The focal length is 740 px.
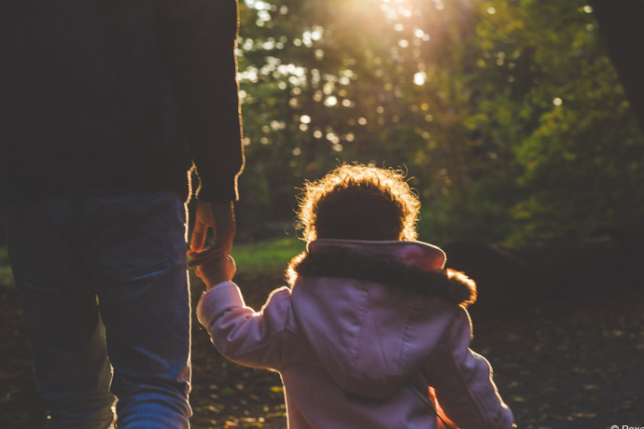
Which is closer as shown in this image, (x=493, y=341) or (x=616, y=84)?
(x=493, y=341)

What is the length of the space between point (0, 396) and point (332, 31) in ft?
78.4

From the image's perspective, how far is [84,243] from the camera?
6.46 feet

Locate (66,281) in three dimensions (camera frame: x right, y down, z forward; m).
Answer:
(-0.69, 0.18, 2.01)

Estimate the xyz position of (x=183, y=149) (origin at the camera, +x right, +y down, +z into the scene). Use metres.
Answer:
(-0.40, -0.18, 2.11)

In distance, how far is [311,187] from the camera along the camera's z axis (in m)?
2.56

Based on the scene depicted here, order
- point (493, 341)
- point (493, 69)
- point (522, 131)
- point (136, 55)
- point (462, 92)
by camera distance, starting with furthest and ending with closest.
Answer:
point (493, 69) > point (522, 131) > point (462, 92) > point (493, 341) > point (136, 55)

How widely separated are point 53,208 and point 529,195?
14.7m

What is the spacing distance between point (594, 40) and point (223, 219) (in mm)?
12935

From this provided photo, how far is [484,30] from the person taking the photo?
1575 centimetres

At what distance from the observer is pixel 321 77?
118 feet

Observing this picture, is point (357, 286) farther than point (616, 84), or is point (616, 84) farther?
point (616, 84)

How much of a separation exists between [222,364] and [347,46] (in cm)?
2119

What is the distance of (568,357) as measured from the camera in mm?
6168

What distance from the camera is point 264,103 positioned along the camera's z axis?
76.7ft

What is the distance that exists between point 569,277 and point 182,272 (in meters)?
7.99

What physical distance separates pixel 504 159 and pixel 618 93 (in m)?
6.56

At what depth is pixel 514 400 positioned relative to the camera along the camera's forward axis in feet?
16.0

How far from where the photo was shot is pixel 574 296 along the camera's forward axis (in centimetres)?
939

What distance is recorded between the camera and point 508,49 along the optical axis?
23.8 metres

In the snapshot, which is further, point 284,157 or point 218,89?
point 284,157

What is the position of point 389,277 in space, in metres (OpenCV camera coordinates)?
(0.20, 0.18, 2.16)

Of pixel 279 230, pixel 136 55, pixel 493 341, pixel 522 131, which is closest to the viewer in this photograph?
pixel 136 55
